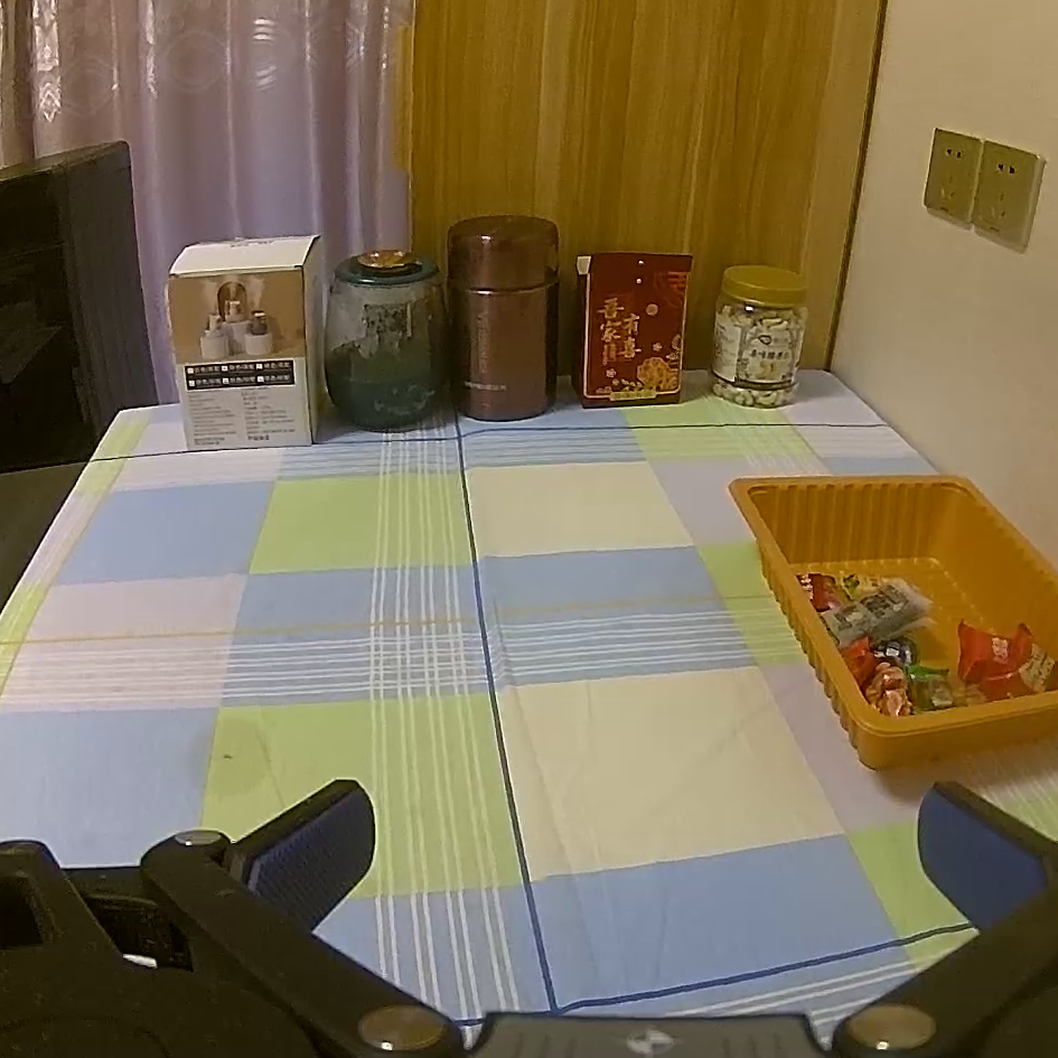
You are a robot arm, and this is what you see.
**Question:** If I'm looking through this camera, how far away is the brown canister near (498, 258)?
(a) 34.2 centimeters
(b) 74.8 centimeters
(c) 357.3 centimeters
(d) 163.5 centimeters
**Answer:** (b) 74.8 centimeters

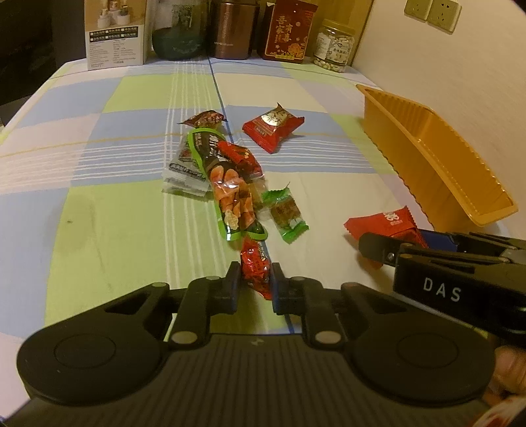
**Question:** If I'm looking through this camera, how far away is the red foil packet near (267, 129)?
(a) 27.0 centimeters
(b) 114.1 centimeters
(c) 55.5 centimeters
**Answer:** (a) 27.0 centimeters

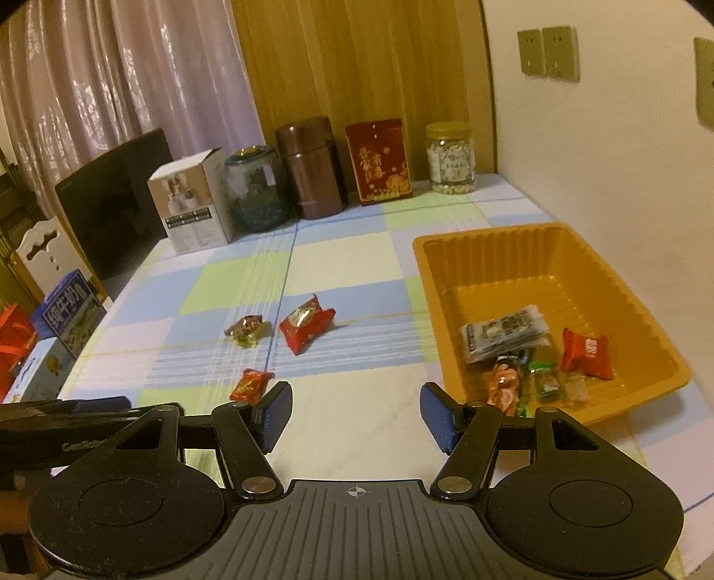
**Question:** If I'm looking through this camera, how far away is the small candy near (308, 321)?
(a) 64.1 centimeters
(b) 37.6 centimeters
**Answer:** (b) 37.6 centimeters

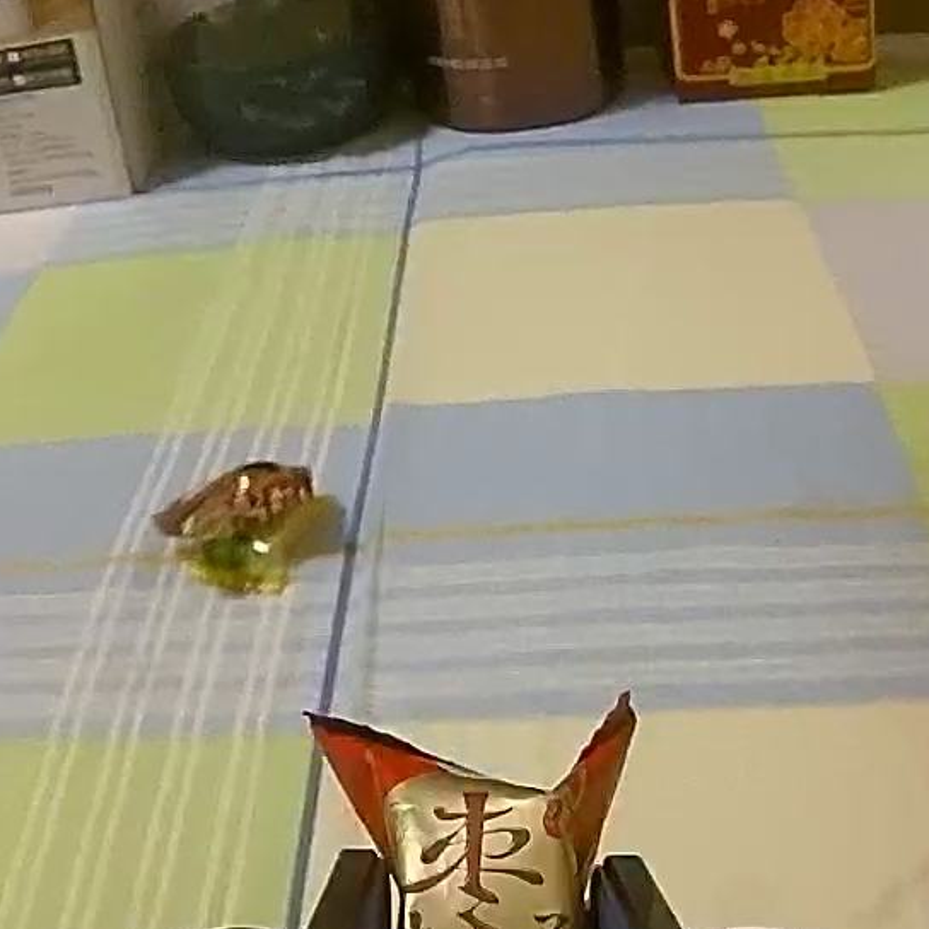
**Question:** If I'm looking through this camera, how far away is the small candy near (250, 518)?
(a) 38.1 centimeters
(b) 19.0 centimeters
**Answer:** (a) 38.1 centimeters

